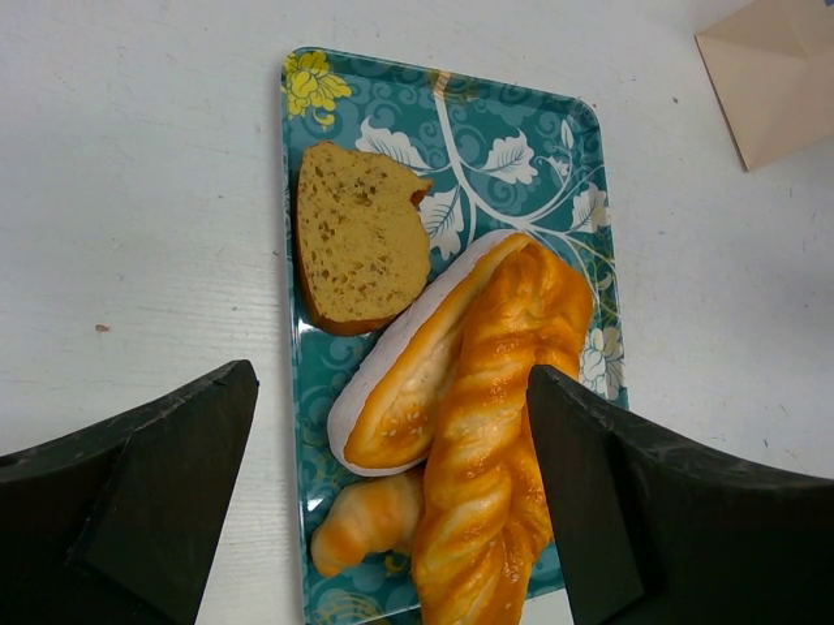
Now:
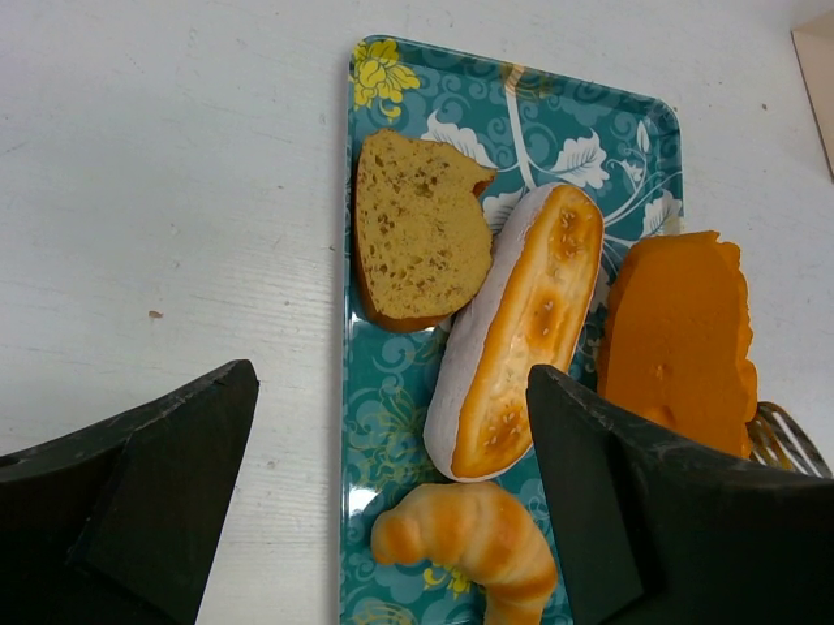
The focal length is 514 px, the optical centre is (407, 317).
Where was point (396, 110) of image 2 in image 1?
[330, 117]
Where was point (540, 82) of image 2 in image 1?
[466, 86]
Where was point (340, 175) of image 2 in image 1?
[279, 182]
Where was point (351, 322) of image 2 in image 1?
[298, 324]
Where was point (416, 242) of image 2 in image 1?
[357, 249]
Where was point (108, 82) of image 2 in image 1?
[38, 101]
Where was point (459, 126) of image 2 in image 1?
[392, 131]
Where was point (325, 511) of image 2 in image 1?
[284, 508]
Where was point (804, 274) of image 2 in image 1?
[723, 253]
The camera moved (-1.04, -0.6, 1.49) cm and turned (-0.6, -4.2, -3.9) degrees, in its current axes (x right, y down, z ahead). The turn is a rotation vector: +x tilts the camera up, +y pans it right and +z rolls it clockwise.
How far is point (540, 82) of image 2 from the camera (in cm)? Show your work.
Same point in image 1: (466, 86)
Lens distortion: small
Corrected for the turn = (466, 86) rotated by (0.6, 4.2, 3.9) degrees = (521, 83)
Parallax in x = 521 − 540 = -19 px
Pixels from centre = 521 − 407 = 114 px
Depth = (focal length × move right − pixels from centre × move ahead) ÷ parallax = (514 × (-1.04) − 114 × 1.49) ÷ (-19) = (-534.56 − 169.86) ÷ (-19) = -704.42 ÷ (-19) = 37.1 cm
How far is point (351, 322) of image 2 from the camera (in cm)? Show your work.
Same point in image 1: (298, 324)
Lens distortion: small
Corrected for the turn = (298, 324) rotated by (0.6, 4.2, 3.9) degrees = (337, 313)
Parallax in x = 337 − 351 = -14 px
Pixels from centre = 337 − 407 = -70 px
Depth = (focal length × move right − pixels from centre × move ahead) ÷ parallax = (514 × (-1.04) − (-70) × 1.49) ÷ (-14) = (-534.56 − (-104.3)) ÷ (-14) = -430.26 ÷ (-14) = 30.7 cm
